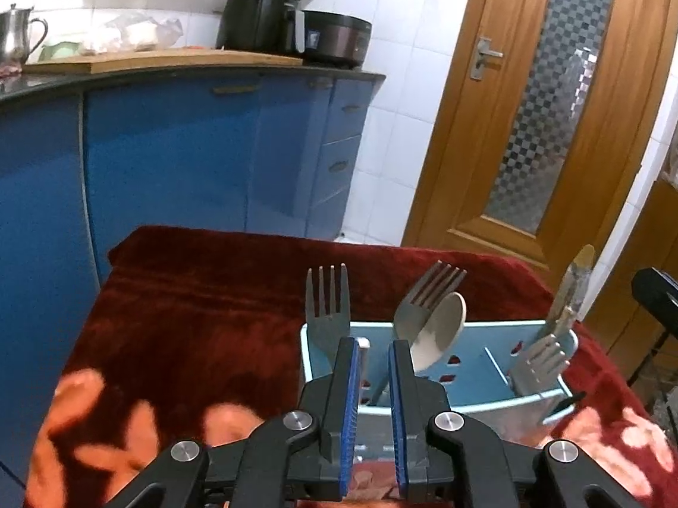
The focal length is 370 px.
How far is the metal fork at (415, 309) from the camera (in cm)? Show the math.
True size ≈ 5.2 cm
Edges: (395, 335), (451, 265)
Size in the image = √((451 − 395)² + (335 − 265)²) = 90 px
Distance from the camera = focal length × true size / size in the image = 370 × 5.2 / 90 = 21.4 cm
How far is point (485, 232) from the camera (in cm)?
154.9
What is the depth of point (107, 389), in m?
0.21
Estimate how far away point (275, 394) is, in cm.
26.3
